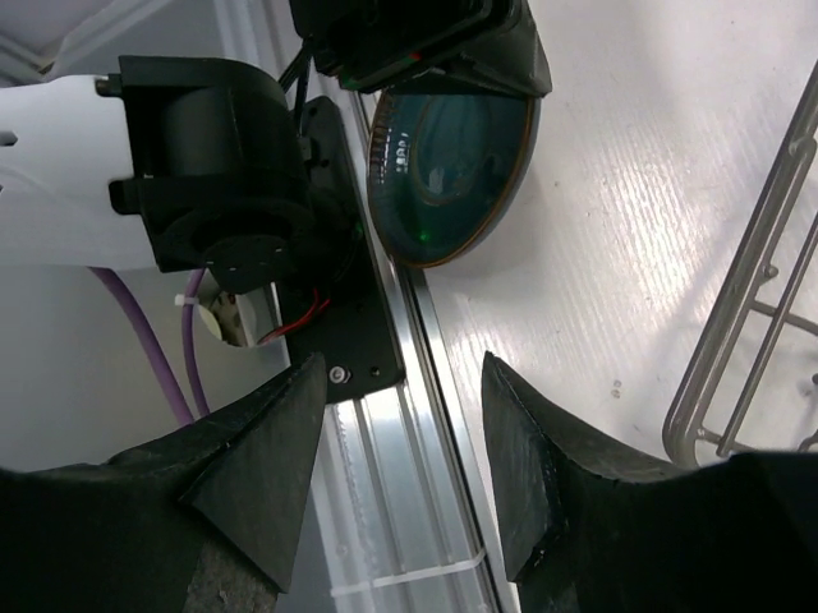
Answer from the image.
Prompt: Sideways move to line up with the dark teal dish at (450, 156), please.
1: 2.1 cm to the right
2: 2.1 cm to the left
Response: 1

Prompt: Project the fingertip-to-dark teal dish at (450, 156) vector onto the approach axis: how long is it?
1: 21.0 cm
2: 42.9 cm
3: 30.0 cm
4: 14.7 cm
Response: 4

